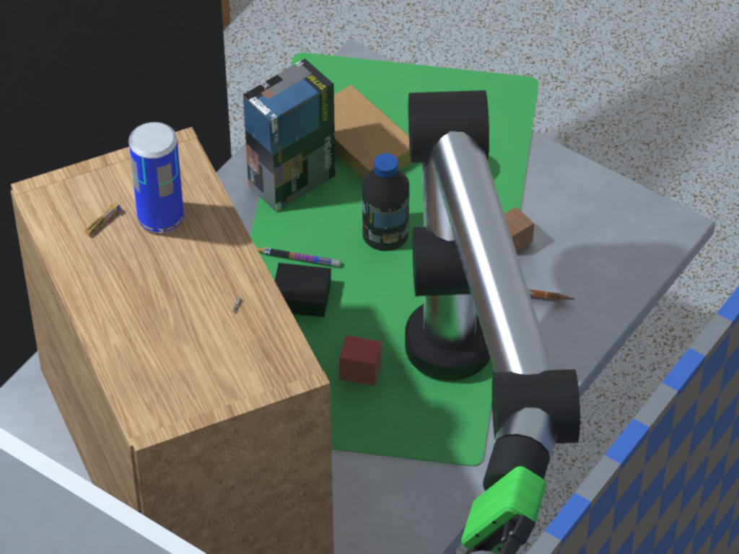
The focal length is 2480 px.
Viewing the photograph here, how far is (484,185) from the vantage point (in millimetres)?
2910

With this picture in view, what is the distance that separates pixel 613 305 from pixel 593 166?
23.9 centimetres

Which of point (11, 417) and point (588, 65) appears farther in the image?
point (588, 65)

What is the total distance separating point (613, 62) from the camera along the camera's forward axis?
14.967 feet

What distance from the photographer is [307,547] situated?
2895mm

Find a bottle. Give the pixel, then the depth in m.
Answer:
(385, 205), 3.158 m

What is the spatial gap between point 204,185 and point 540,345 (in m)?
0.43

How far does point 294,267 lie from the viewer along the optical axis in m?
3.17

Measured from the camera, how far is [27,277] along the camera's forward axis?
116.10 inches

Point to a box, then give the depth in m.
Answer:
(304, 288), 3.151 m

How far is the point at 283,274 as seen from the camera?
3.17 metres

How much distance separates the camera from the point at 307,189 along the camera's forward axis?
3.29 m

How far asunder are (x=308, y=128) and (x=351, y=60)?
0.28m

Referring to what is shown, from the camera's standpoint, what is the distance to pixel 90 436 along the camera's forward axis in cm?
288.0

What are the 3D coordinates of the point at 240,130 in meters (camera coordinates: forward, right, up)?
(4.454, -0.231, 0.262)

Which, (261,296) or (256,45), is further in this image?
(256,45)

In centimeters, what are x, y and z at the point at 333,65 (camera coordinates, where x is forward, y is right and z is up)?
(344.3, -5.1, 29.4)

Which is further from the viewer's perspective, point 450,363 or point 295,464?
point 450,363

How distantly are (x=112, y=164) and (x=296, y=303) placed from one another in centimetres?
37.4
